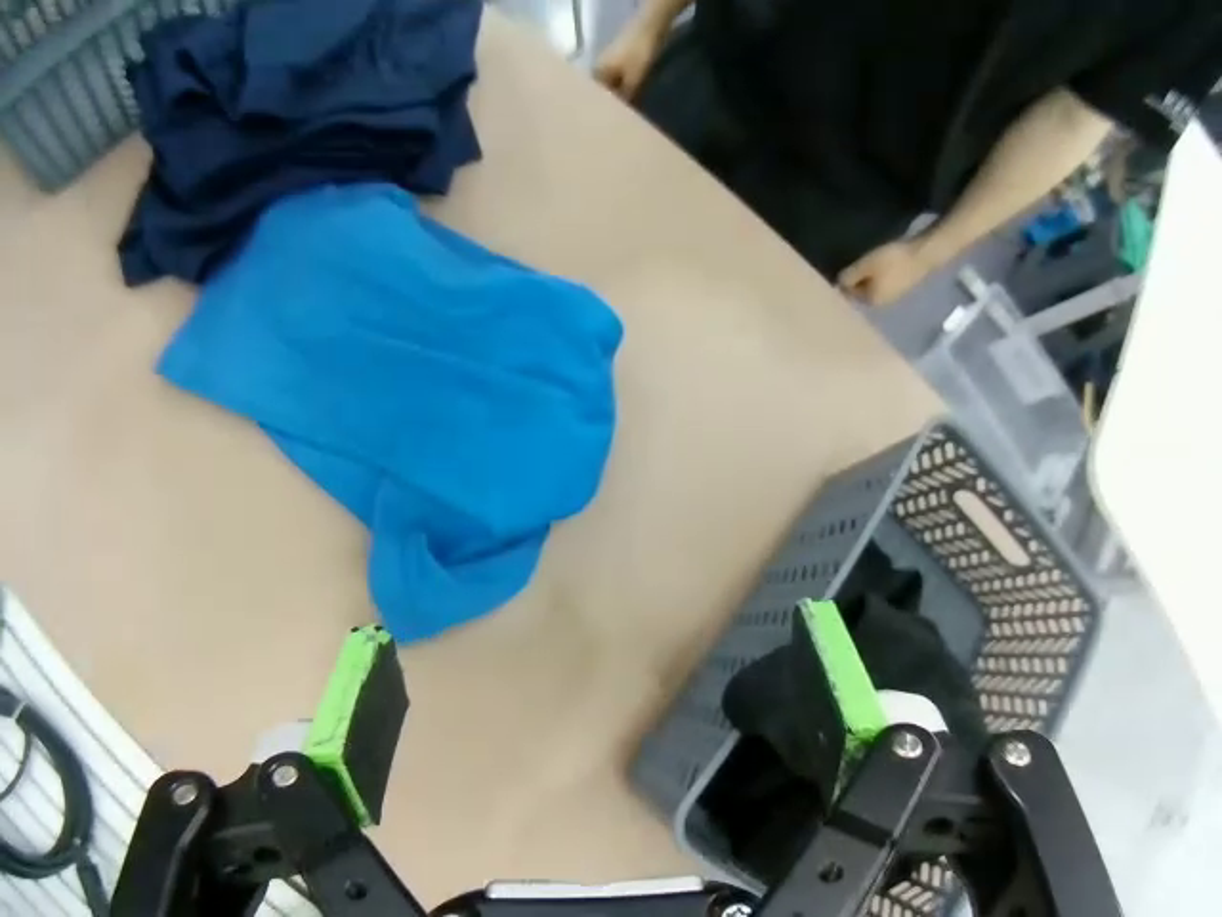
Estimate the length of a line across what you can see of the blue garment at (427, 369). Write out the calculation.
Physical size: about 18.7 cm
Edges: (308, 475), (536, 274)
Apparent size = sqrt((536 - 308)^2 + (475 - 274)^2) = 304 px
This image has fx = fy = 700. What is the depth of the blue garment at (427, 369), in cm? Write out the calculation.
Distance from the camera = focal length * physical size / apparent size = 700 * 18.7 / 304 = 43.1 cm
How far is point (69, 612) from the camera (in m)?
0.348
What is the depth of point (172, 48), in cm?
33.3
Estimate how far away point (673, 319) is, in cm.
49.7
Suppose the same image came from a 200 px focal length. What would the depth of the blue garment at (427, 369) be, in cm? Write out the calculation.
Distance from the camera = focal length * physical size / apparent size = 200 * 18.7 / 304 = 12.3 cm
